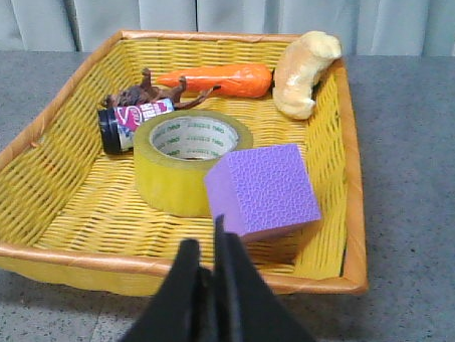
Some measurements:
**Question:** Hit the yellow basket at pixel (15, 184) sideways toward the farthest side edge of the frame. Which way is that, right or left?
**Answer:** Right

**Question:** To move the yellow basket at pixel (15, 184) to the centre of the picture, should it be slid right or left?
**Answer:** Right

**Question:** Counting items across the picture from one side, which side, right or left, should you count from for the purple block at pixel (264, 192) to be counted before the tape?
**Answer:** Right

